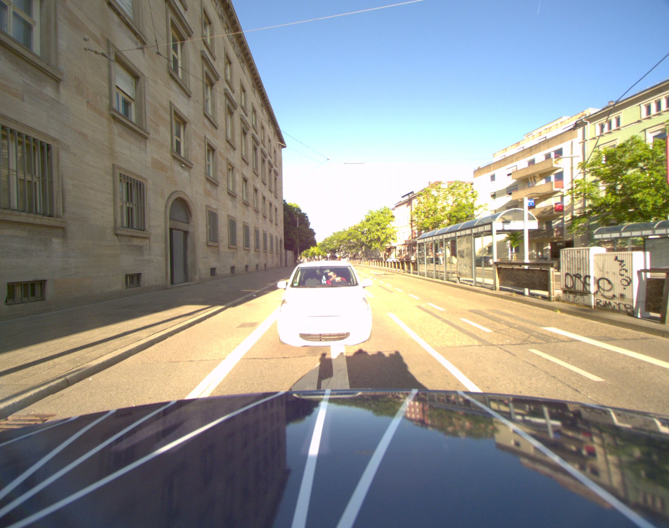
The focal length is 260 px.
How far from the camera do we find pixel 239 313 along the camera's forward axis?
8.20 meters

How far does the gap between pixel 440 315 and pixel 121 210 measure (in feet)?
37.1

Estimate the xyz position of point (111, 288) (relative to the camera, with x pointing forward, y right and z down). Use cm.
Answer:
(855, -761, 83)

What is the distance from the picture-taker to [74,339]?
16.6 ft

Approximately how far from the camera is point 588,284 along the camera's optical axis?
619 centimetres

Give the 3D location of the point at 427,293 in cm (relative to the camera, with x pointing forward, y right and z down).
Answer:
(1104, 393, 125)

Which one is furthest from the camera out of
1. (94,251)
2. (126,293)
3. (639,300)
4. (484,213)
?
(484,213)

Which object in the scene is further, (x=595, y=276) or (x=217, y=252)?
(x=217, y=252)

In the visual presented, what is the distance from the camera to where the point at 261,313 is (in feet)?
26.7

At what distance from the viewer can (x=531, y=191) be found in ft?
108

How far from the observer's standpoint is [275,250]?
3497cm

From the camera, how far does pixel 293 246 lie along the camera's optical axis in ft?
171

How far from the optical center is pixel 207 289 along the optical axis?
12.9 meters

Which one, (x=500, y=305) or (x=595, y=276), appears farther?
(x=500, y=305)

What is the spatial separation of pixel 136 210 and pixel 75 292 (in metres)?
3.91

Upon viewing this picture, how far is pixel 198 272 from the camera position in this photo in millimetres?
14083

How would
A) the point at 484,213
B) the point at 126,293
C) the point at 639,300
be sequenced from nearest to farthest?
the point at 639,300 < the point at 126,293 < the point at 484,213

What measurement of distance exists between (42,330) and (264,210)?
25601 mm

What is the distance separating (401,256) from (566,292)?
6246 cm

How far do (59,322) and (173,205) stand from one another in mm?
7640

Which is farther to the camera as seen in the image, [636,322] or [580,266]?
[580,266]

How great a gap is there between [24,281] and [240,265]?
48.8 ft

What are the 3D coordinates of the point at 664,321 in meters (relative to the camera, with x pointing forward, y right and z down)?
(4.83, 5.99, 1.05)
